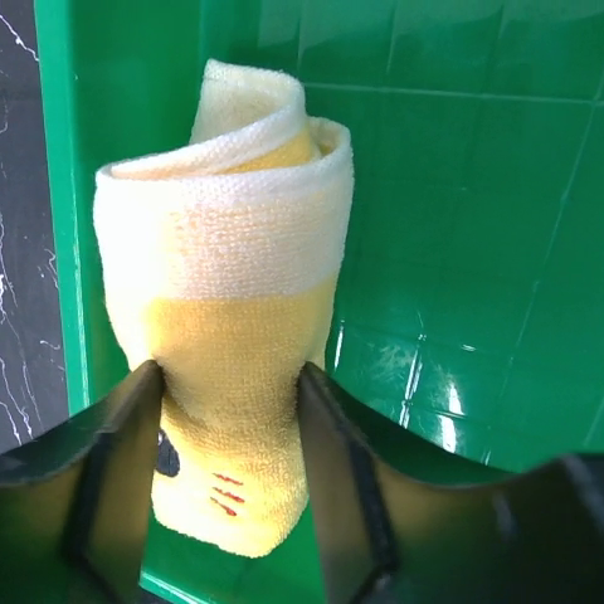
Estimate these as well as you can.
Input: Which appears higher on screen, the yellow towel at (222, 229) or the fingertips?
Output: the yellow towel at (222, 229)
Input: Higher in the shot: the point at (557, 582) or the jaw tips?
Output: the jaw tips
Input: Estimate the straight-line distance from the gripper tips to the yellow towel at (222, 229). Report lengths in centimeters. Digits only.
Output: 5.3
